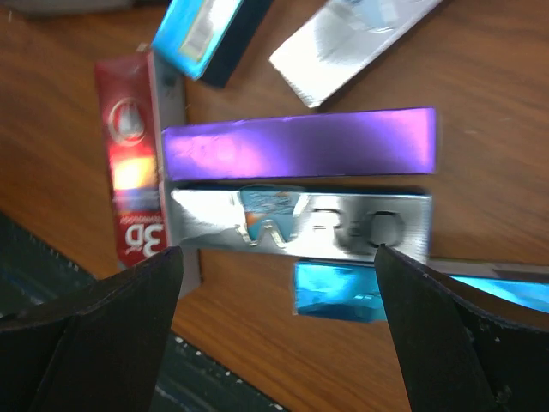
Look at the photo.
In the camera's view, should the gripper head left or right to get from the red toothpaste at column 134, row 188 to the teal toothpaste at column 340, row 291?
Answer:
Right.
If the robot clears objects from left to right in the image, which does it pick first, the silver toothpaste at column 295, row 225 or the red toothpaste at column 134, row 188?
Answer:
The red toothpaste.
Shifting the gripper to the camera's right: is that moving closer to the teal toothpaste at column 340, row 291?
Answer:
Yes.
